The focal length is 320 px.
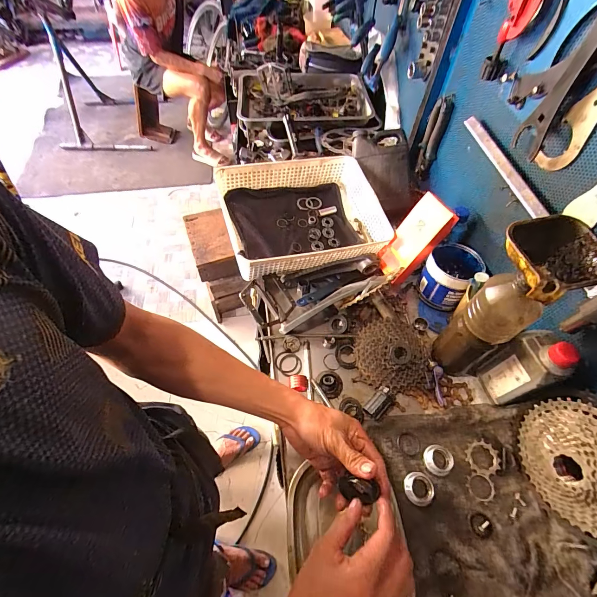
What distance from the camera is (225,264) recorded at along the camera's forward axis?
1343mm

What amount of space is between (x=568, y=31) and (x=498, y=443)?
0.585 m

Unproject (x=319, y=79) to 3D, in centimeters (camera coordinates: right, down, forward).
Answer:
(7.0, -70.1, 99.8)

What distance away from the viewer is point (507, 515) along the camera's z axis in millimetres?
465

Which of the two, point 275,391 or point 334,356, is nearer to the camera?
point 275,391

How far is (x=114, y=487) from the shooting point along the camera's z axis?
0.267m

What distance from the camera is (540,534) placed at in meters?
0.455

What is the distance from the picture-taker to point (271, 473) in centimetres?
124.0

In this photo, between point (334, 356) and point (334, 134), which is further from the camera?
point (334, 134)

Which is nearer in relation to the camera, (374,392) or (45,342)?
(45,342)

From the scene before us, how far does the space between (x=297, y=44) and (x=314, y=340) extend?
1.118 meters

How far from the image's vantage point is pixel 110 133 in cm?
234.7

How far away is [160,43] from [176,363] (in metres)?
1.970

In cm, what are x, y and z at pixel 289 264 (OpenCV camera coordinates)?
(-1.7, -6.8, 62.0)

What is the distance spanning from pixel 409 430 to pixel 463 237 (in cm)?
37.5

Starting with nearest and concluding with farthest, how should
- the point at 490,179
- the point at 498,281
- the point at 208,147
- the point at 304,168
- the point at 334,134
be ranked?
the point at 498,281
the point at 490,179
the point at 304,168
the point at 334,134
the point at 208,147

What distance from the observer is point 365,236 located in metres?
0.739

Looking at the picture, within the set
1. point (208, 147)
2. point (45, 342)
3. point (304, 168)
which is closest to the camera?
point (45, 342)

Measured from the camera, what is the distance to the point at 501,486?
1.592 feet

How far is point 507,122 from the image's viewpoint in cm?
49.2

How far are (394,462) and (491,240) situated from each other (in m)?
0.427

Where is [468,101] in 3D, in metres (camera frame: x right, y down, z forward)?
(0.323, -0.375, 0.588)

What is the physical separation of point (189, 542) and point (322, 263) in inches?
19.07
